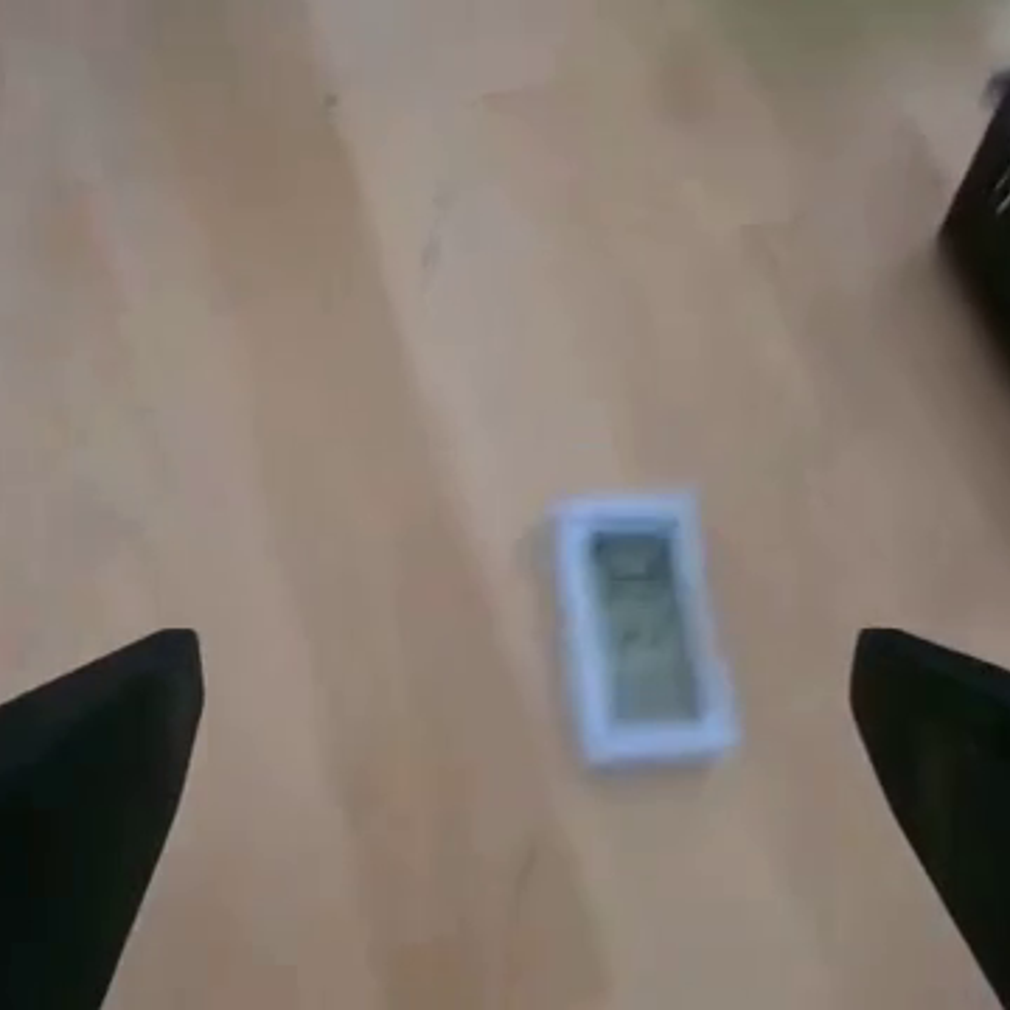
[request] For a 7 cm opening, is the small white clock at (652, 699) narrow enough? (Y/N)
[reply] Y
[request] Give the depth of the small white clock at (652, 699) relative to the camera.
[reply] 207 mm
